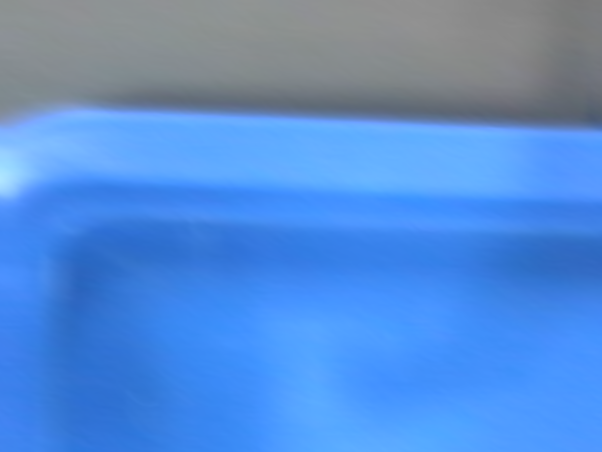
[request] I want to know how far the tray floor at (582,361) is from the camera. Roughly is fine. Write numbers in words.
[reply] two hundred twelve millimetres
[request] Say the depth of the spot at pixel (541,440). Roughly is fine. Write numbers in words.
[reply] two hundred thirteen millimetres
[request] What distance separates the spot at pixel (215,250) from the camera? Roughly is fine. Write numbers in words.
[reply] two hundred three millimetres
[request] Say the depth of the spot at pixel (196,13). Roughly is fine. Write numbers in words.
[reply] one hundred ninety-nine millimetres
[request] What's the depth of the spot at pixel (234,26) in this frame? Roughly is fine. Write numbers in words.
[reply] two hundred millimetres
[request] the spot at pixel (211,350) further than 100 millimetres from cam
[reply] yes
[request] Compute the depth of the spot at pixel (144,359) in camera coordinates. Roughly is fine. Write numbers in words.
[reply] two hundred five millimetres
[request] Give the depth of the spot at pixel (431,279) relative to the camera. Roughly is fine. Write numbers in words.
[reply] two hundred six millimetres
